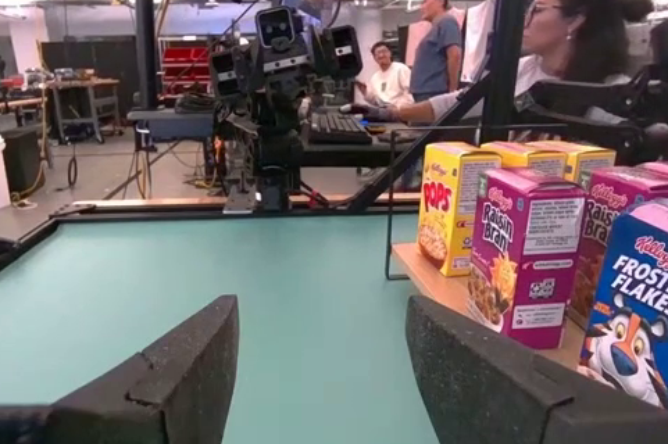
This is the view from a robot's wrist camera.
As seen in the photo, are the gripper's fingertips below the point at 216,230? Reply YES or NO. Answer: YES.
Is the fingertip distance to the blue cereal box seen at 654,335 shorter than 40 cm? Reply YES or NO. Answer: YES.
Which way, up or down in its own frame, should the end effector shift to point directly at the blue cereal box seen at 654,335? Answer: Move down.
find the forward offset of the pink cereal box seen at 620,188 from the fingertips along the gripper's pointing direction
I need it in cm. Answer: 20.4 cm forward.
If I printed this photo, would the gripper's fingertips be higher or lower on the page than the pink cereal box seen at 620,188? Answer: The gripper's fingertips are lower in the photo.
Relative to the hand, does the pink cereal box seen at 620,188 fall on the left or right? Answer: The answer is right.
